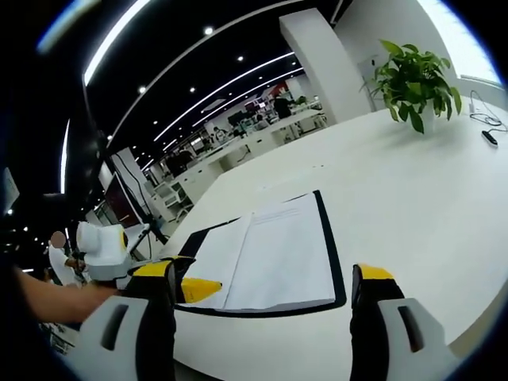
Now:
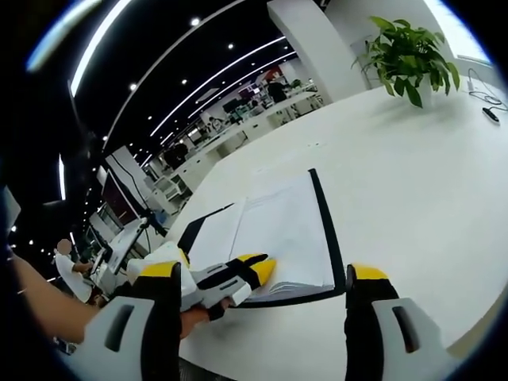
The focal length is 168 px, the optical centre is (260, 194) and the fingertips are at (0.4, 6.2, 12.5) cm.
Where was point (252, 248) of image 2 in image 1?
[257, 263]
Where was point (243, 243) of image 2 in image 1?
[248, 257]
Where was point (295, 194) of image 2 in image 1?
[300, 214]
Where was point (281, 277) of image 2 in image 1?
[283, 290]
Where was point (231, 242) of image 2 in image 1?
[236, 256]
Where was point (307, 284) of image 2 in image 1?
[308, 297]
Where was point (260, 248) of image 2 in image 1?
[265, 263]
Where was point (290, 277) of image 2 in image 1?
[292, 291]
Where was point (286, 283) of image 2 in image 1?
[288, 296]
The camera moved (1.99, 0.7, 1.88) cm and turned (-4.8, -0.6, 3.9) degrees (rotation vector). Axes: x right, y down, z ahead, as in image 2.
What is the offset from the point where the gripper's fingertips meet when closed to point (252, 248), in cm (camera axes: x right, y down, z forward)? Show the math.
In image 1: (257, 263)
Lens distortion: small
With the camera's turn undone = (257, 263) rotated by (4.8, 0.6, -3.9) degrees = (263, 247)
Shift in x = 263 - 252 = 11 px
Pixels from centre = 263 - 260 = 3 px
Depth = (focal length × move right - pixels from centre × move ahead) / shift = (168 × 1.99 - 3 × 1.88) / 11 = (334.32 - 5.64) / 11 = 328.68 / 11 = 29.9 cm
Right of the camera ≈ -1.4 cm
Down from the camera ≈ 9.9 cm
From the fingertips = (right, down, depth) - fingertips = (-1.4, 9.9, 29.9) - (0.4, 6.2, 12.5) = (-1.8, 3.7, 17.4) cm
Between the fingers? no
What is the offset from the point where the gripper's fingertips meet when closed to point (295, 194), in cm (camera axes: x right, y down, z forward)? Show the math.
In image 1: (300, 214)
Lens distortion: small
With the camera's turn undone = (300, 214) rotated by (4.8, 0.6, -3.9) degrees = (302, 197)
Shift in x = 302 - 295 = 7 px, too small to triangulate
Estimated depth ≈ 35.9 cm
Right of the camera = (x - centre x) × depth / focal length = (295 - 260) × 35.9 / 168 = 7.5 cm
Down from the camera = (y - centre y) × depth / focal length = (194 - 194) × 35.9 / 168 = 0.0 cm
From the fingertips = (right, down, depth) - fingertips = (7.5, 0.0, 35.9) - (0.4, 6.2, 12.5) = (7.1, -6.2, 23.4) cm
Between the fingers? no
